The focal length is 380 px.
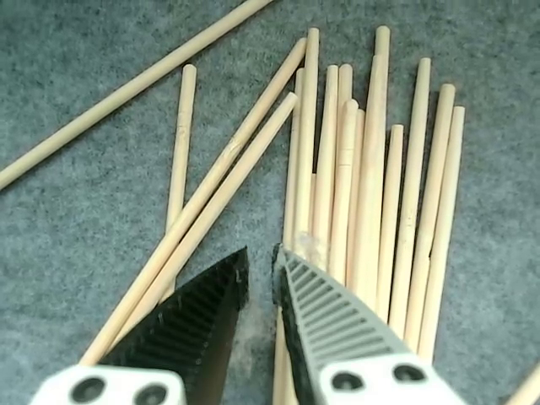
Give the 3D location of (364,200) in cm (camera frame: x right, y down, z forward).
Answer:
(3.6, 0.1, 13.8)

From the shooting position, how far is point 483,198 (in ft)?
0.477

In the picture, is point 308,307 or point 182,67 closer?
point 308,307

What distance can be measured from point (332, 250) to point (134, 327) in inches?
2.82

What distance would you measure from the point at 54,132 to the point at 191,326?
98mm

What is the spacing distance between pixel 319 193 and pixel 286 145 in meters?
0.023

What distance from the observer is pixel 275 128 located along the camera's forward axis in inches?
5.50

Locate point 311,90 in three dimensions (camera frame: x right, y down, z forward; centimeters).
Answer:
(1.7, -4.0, 14.2)

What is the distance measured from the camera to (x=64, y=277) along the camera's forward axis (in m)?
0.141

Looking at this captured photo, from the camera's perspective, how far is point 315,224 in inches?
5.42

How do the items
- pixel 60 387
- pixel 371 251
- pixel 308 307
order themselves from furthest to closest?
1. pixel 371 251
2. pixel 308 307
3. pixel 60 387

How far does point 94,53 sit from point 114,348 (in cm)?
11.3

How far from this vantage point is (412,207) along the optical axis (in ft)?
0.466

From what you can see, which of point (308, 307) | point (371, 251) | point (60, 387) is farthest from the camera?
point (371, 251)

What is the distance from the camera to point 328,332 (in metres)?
0.091

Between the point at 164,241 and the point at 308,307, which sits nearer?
the point at 308,307

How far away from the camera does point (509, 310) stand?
14.4cm

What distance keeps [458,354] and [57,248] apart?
0.502 ft

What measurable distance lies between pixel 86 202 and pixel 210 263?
5.2 centimetres

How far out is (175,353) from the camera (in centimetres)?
8.6

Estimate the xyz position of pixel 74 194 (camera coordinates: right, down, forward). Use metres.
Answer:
(-0.071, -0.001, 0.144)

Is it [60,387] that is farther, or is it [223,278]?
[223,278]

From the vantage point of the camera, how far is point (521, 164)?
0.480 ft
